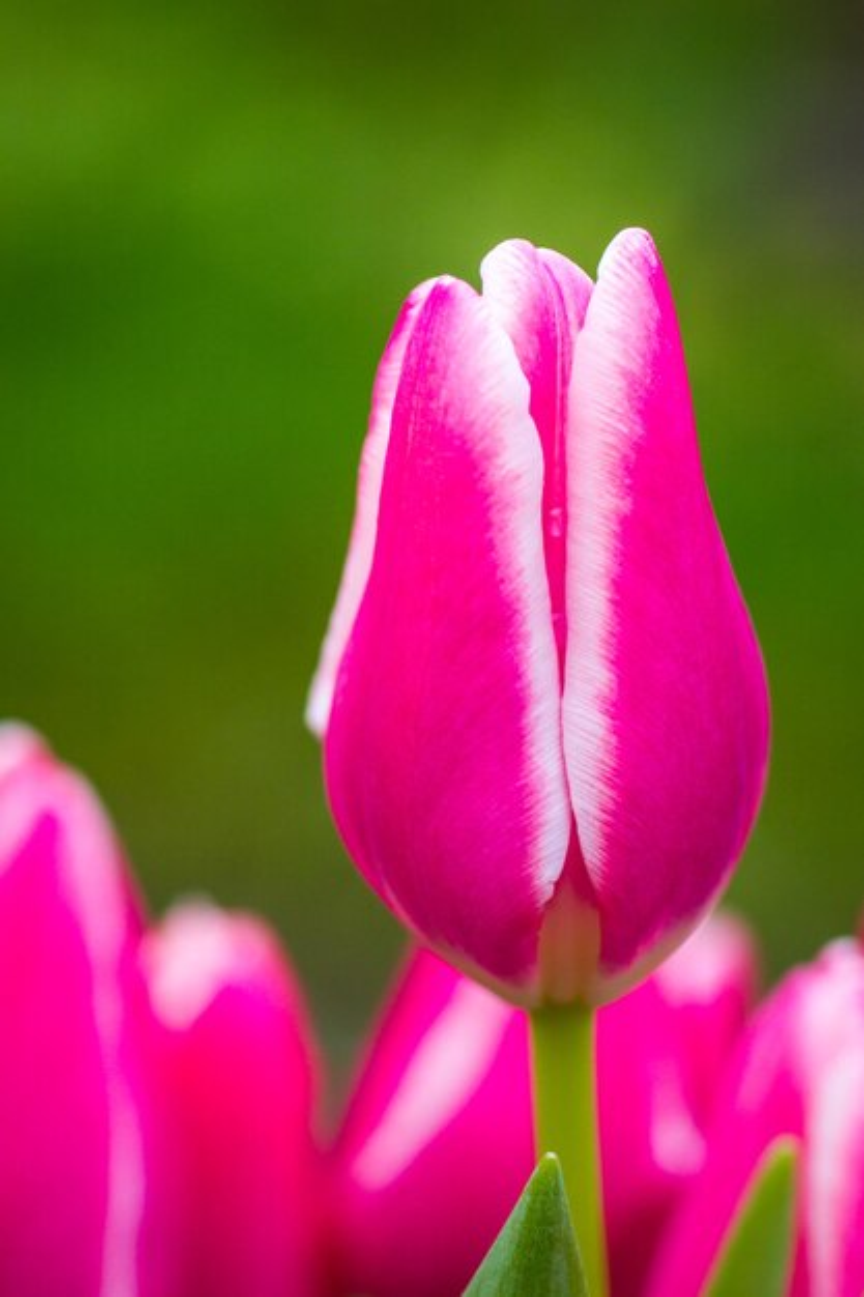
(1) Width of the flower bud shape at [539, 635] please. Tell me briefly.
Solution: Width-wise, the flower bud shape at [539, 635] comes in at 3.5 centimeters.
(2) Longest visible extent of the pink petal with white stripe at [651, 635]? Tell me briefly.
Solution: The longest side of the pink petal with white stripe at [651, 635] is approximately 6.1 centimeters.
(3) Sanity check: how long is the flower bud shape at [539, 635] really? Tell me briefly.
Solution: The longest visible dimension of the flower bud shape at [539, 635] is 6.3 centimeters.
